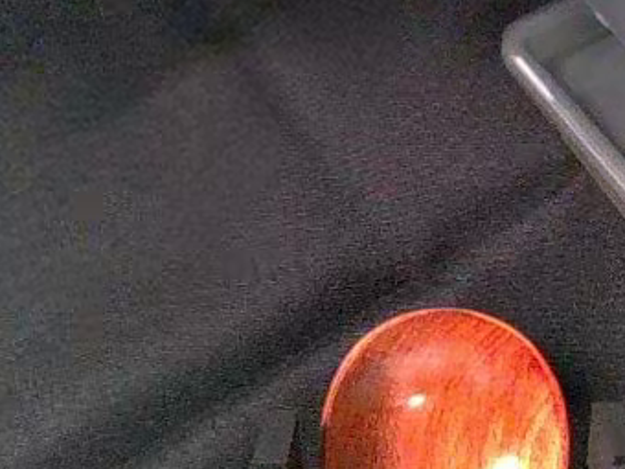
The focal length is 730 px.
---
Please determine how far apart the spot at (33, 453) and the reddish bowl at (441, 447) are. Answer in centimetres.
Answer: 11.4cm
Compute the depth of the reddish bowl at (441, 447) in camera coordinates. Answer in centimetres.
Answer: 18.1cm
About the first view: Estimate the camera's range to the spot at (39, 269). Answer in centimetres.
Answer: 23.7cm
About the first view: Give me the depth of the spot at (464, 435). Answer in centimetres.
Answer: 18.0cm
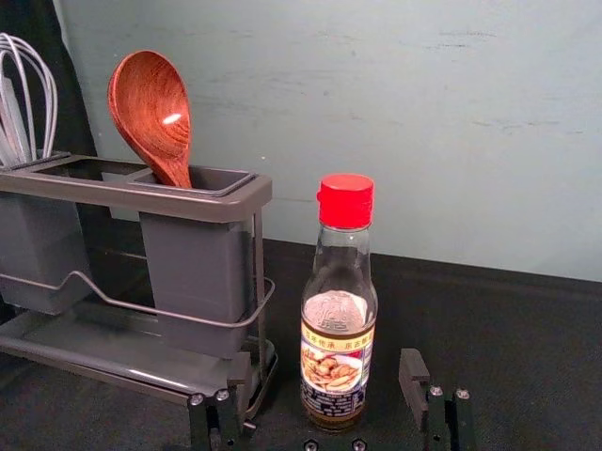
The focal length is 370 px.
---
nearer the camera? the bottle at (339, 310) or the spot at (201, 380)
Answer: the bottle at (339, 310)
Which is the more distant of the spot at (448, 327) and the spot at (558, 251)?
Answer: the spot at (558, 251)
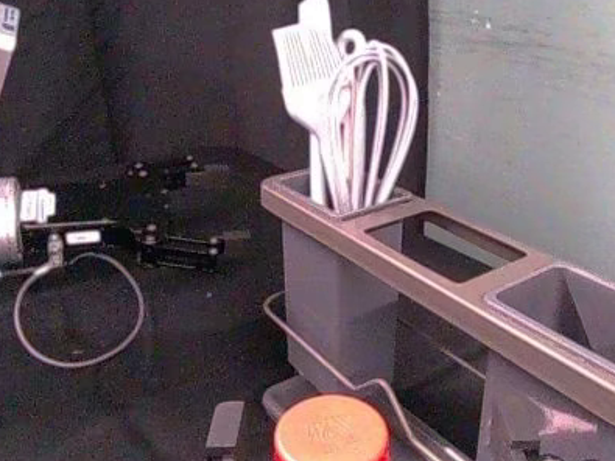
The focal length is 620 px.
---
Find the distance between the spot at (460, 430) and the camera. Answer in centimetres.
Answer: 40.2cm
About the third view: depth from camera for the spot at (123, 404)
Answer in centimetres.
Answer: 42.3cm
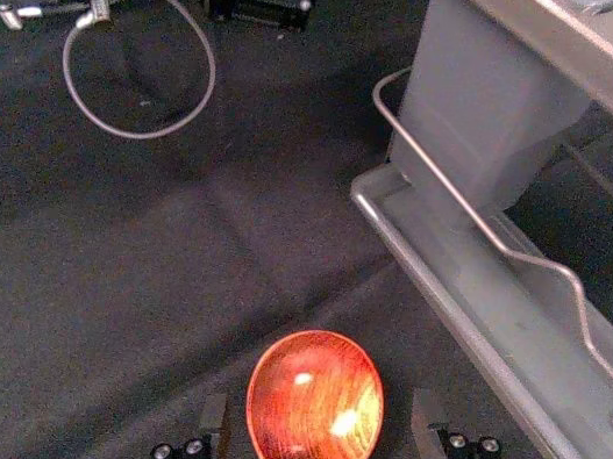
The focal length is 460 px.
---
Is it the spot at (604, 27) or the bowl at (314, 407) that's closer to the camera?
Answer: the spot at (604, 27)
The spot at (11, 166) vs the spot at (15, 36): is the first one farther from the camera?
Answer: no
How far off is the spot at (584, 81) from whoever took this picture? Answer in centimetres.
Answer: 12.3cm
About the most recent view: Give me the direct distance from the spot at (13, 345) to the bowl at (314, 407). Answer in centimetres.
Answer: 16.1cm
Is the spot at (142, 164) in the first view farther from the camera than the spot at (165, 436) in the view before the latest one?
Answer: no
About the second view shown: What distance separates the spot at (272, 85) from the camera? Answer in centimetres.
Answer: 73.5cm
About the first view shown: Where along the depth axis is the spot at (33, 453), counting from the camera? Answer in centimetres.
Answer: 21.6cm
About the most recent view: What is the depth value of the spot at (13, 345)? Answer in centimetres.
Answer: 23.2cm
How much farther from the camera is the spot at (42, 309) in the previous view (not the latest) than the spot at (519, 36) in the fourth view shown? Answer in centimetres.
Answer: 38.9cm
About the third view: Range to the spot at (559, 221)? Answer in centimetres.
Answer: 85.6cm
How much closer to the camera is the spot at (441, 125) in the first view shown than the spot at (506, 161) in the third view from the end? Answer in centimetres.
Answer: 45.2cm
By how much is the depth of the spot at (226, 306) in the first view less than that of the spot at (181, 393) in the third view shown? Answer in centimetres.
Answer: 20.8cm
